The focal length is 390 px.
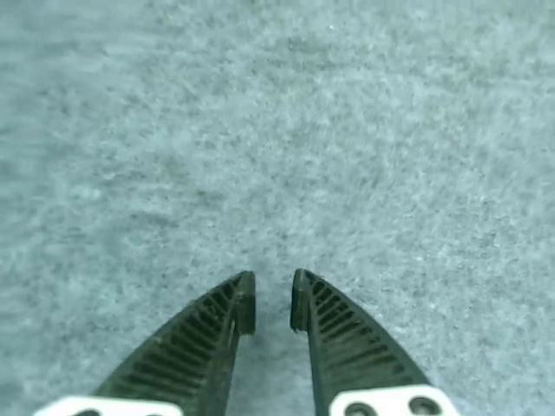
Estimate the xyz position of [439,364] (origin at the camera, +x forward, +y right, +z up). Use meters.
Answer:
(0.175, 0.073, -0.069)

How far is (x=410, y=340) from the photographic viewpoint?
17.5 centimetres

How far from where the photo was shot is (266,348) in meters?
0.165

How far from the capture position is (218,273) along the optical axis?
0.168m

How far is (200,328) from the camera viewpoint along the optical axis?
0.342 ft

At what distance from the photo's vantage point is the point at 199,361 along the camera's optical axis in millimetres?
95

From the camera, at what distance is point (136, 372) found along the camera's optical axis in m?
0.089

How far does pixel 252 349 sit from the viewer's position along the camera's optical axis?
16.4 cm

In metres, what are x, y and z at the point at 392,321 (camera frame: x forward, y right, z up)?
(0.175, 0.052, -0.050)

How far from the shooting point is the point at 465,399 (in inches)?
6.87

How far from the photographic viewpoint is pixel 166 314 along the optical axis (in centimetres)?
16.3
